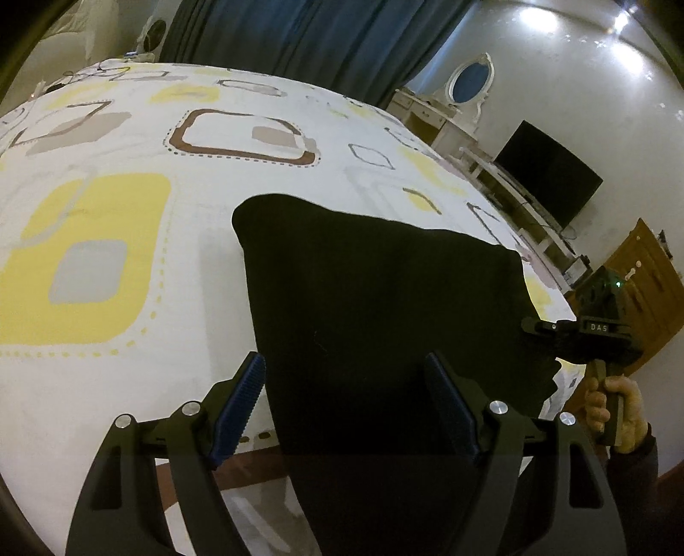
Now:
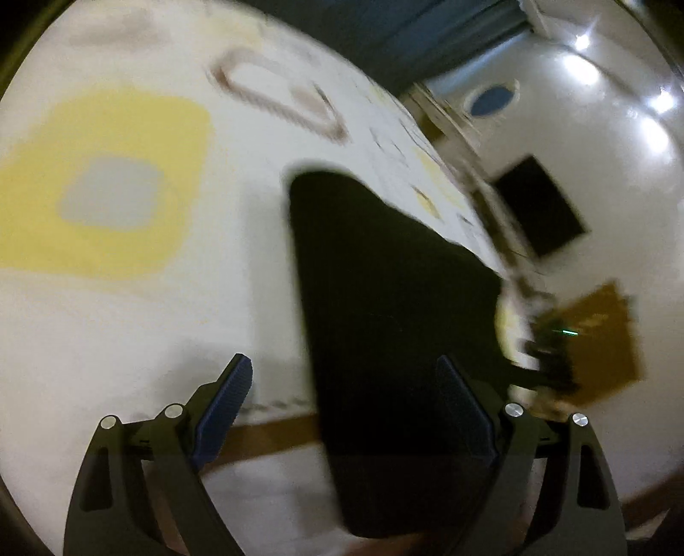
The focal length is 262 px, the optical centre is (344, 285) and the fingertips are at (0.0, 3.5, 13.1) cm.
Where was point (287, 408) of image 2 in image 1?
[268, 437]
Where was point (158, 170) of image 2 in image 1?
[123, 242]
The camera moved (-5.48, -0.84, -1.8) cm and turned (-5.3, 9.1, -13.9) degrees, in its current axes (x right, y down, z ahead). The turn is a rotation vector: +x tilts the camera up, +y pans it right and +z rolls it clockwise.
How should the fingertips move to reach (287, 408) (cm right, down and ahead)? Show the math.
Same point in image 1: (268, 437)
Lens distortion: too large to triangulate
Estimated depth ≈ 13.2 cm
Right of the camera ≈ -3.2 cm
Down from the camera ≈ 6.9 cm
Offset = (right, down, depth) − fingertips = (-3.2, 6.9, 13.2) − (0.0, 3.5, 13.1) = (-3.2, 3.4, 0.1) cm
Between the fingers? no
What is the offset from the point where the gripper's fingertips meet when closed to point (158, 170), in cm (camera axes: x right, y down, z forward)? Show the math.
Same point in image 1: (123, 242)
Lens distortion: too large to triangulate
Estimated depth ≈ 13.8 cm
Right of the camera ≈ -13.3 cm
Down from the camera ≈ -8.2 cm
Offset = (right, down, depth) − fingertips = (-13.3, -8.2, 13.8) − (0.0, 3.5, 13.1) = (-13.3, -11.7, 0.7) cm
Between the fingers? no
